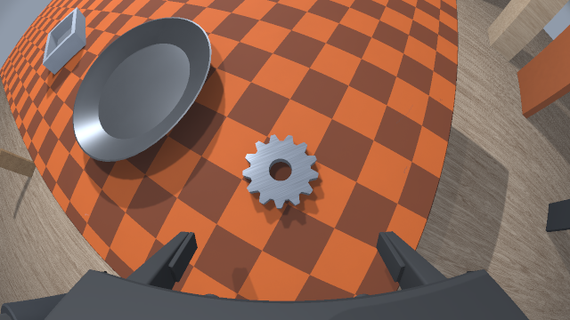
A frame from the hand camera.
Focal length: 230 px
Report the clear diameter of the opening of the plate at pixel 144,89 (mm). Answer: 143
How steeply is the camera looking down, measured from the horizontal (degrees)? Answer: 74
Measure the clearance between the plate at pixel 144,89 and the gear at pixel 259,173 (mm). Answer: 50
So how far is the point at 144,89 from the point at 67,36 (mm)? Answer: 251
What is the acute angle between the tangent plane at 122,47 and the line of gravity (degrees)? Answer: 56
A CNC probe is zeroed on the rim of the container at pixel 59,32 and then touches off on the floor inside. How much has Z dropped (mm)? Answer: 21
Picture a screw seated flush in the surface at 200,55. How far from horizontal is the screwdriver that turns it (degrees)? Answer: 56
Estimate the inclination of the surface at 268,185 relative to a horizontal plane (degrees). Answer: 0
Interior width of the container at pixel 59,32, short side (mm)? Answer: 51
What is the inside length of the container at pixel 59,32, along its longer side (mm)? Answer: 81
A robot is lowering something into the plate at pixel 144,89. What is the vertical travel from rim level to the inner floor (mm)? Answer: 15
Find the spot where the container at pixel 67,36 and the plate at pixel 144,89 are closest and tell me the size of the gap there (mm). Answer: 94
